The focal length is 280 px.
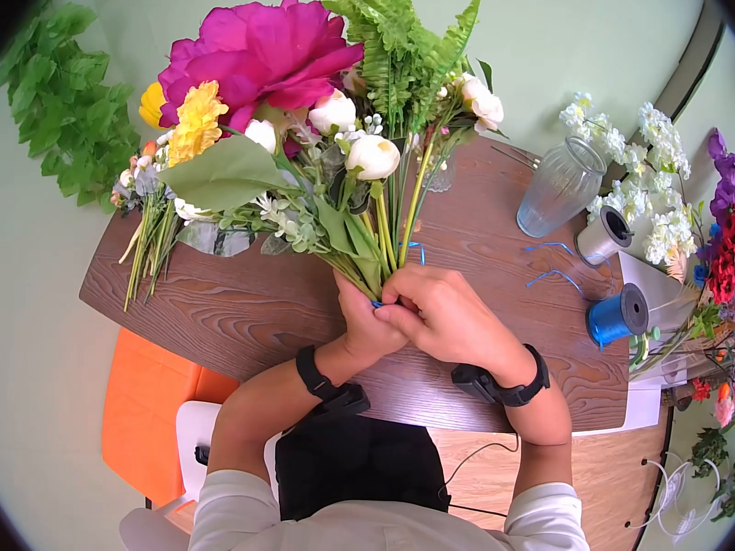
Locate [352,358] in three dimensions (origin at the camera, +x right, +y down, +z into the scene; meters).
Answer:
(-0.016, 0.090, 0.301)

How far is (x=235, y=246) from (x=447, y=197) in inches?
15.21

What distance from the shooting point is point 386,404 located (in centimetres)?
34.2

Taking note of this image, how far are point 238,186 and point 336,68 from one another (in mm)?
100

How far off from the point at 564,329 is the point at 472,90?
15.56 inches

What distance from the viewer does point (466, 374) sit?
10.87 inches

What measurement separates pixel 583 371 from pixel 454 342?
0.344 m

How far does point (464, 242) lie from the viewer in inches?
17.44

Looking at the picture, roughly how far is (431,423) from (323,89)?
381 millimetres

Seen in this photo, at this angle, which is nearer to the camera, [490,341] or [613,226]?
[490,341]

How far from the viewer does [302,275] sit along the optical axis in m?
0.415

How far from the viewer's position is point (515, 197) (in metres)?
0.492

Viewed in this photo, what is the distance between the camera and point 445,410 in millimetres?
339

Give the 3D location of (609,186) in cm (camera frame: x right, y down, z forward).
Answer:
(54.1, -20.3, 43.6)

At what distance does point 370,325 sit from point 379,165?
0.173 metres

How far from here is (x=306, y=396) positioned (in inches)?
11.61

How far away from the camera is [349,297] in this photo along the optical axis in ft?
0.881

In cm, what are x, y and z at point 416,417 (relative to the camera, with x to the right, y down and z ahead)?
(6.4, 18.8, 33.7)

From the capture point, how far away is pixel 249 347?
0.369m
